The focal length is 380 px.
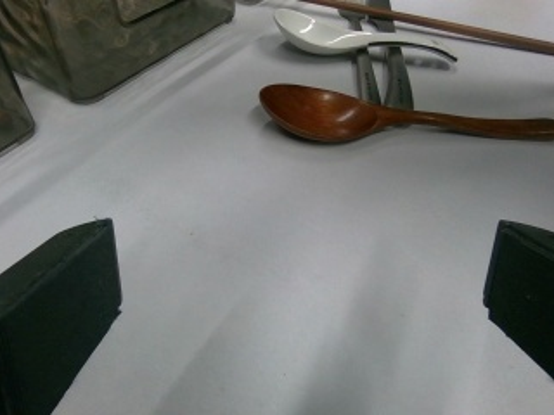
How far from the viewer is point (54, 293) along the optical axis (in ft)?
0.214

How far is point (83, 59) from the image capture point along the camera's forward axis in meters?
0.187

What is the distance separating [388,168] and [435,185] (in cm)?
2.5

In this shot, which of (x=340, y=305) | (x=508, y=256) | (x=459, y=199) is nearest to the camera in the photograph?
(x=508, y=256)

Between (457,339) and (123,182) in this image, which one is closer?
(457,339)

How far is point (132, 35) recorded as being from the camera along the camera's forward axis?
0.206 m

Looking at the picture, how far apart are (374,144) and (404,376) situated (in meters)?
0.122

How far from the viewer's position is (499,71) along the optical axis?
0.917ft

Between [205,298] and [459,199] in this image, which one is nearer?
[205,298]

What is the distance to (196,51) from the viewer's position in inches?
9.83

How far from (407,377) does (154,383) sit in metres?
0.084

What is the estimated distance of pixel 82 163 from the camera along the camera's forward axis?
17.4 cm

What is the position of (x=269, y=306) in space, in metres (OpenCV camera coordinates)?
(-0.003, 0.037, 0.139)

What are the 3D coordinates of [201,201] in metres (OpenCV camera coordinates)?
(-0.034, -0.003, 0.168)

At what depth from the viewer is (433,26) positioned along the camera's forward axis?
30.9 cm

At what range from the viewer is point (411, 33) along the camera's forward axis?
0.307m
